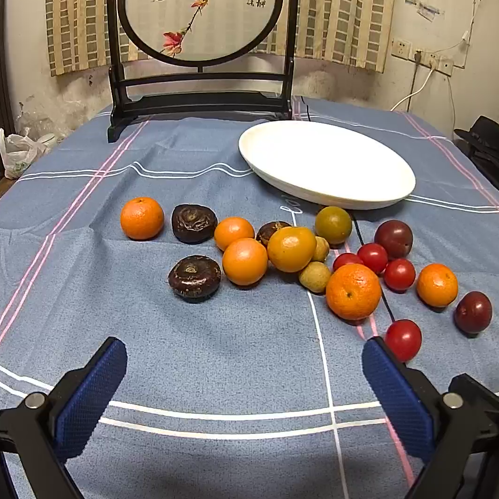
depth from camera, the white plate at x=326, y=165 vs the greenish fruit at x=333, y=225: farther
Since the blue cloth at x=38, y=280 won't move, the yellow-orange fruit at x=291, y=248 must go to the left in the image to meet it.
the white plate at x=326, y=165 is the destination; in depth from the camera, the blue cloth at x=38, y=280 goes farther
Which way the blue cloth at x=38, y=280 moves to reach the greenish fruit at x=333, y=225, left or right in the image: right.
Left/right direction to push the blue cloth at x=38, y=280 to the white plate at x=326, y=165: right.
